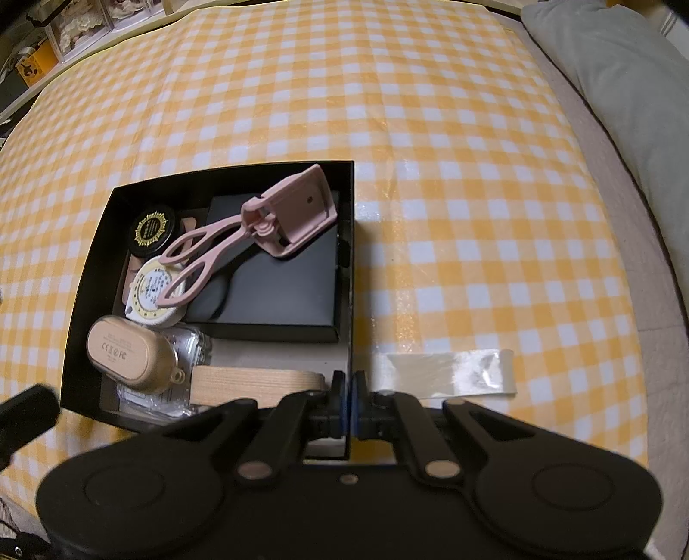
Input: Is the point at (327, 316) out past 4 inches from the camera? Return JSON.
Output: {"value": true}
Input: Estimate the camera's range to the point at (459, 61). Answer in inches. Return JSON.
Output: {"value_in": 12.3}
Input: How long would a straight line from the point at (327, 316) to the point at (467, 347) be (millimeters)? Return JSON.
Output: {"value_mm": 107}
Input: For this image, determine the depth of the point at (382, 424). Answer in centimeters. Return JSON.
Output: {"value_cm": 9.3}
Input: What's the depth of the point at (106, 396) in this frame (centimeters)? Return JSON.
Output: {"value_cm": 18.8}
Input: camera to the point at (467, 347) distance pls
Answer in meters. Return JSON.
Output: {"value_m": 0.221}
